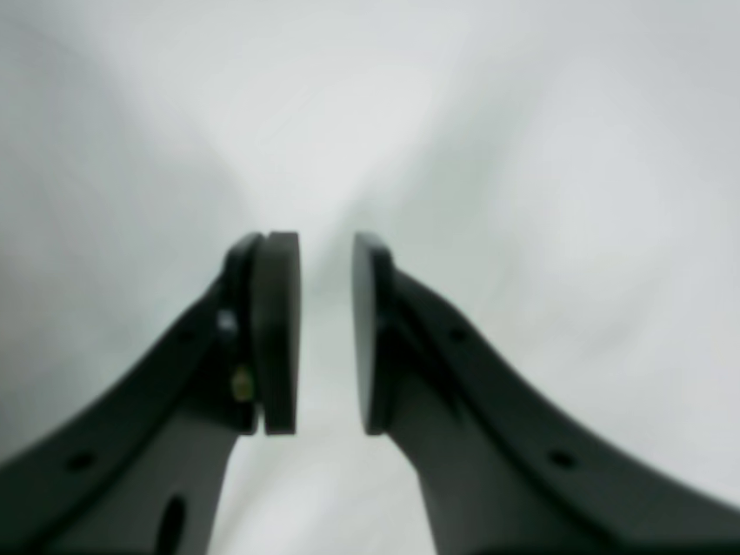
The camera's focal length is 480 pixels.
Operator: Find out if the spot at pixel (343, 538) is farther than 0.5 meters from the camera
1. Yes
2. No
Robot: 2.
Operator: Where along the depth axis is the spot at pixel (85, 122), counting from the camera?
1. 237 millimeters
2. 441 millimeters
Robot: 1.
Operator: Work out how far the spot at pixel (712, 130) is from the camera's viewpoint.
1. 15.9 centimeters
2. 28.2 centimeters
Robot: 2.
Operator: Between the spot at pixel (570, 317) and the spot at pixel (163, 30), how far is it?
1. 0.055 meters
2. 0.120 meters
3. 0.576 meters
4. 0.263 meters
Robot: 4.
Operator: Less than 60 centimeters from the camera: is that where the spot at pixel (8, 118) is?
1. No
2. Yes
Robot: 2.
